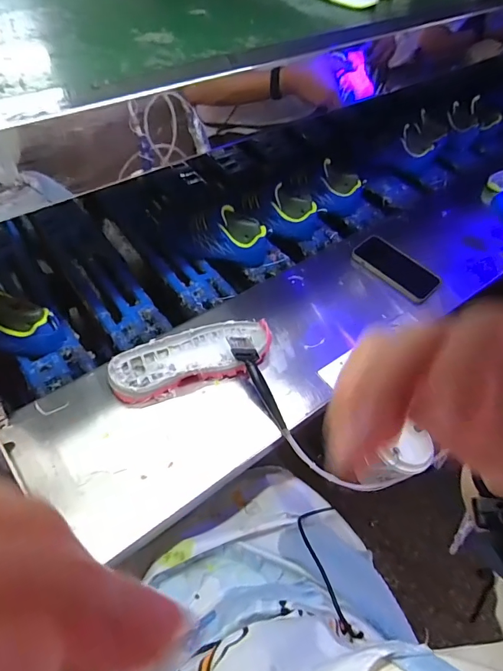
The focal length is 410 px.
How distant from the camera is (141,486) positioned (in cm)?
51.9

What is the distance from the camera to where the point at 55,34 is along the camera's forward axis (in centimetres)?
48.3

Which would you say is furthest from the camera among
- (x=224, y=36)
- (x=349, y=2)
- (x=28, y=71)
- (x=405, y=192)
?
(x=405, y=192)

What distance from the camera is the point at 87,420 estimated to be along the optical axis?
0.571m

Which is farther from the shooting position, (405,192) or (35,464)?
(405,192)

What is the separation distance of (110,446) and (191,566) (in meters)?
0.198

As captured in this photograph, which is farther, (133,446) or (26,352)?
(26,352)

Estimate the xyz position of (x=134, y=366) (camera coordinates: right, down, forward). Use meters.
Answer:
(-0.171, 0.046, 0.601)

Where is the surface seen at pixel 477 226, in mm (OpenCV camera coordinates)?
(467, -225, 844)

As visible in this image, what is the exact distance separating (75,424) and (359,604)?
1.434 feet

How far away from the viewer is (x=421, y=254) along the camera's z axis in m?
0.873

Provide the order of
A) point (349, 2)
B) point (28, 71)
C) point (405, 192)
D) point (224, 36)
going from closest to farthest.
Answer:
point (28, 71) < point (224, 36) < point (349, 2) < point (405, 192)

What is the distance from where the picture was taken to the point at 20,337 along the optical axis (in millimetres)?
621

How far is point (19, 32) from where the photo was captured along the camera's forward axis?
1.559 feet

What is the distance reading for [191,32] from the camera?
0.522m

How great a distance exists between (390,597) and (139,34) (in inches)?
30.62

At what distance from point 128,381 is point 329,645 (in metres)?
0.384

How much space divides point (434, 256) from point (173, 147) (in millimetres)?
620

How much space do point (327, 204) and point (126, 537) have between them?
0.745 m

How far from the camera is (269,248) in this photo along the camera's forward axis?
34.11 inches

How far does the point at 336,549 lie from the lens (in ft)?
1.898

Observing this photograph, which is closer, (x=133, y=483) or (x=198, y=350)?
(x=133, y=483)

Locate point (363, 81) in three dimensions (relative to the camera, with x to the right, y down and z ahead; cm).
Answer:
(25.1, -56.9, 91.9)
